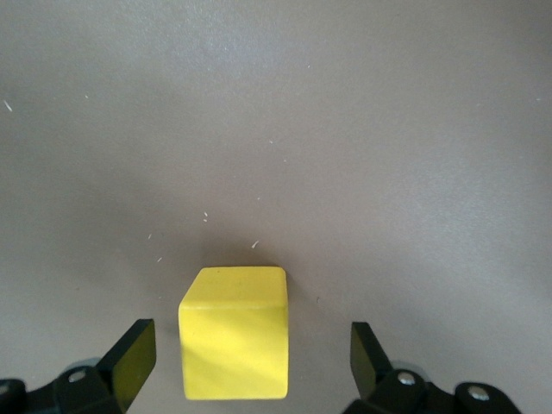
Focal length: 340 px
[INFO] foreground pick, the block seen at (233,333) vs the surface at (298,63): the block seen at (233,333)
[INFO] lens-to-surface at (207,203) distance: 7.4 inches
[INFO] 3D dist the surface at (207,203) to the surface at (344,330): 4.4 inches
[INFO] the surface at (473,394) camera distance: 3.7 inches
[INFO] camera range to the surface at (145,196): 7.3 inches
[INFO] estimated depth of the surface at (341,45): 6.8 inches
